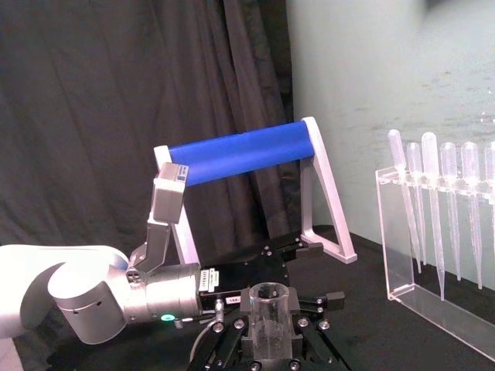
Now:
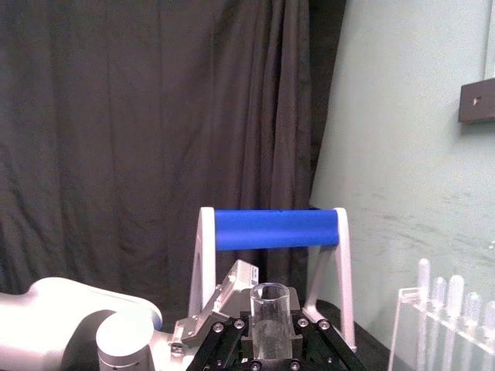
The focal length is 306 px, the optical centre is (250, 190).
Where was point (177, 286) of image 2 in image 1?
hidden
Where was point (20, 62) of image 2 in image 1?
out of view
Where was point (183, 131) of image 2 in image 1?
[146, 97]
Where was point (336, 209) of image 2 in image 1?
[304, 119]
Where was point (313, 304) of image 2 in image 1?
[310, 229]
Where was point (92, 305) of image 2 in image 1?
[45, 261]
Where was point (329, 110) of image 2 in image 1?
[293, 38]
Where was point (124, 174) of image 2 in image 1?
[100, 158]
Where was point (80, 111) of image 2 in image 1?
[37, 105]
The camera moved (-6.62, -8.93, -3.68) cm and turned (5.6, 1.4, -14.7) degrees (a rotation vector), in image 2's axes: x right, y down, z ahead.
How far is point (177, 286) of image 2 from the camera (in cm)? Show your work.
Match in image 1: hidden, so can't triangulate
Depth by eye ≈ 118.9 cm
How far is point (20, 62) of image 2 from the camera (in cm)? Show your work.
Match in image 1: out of view, so can't triangulate
Depth by eye ≈ 109.7 cm
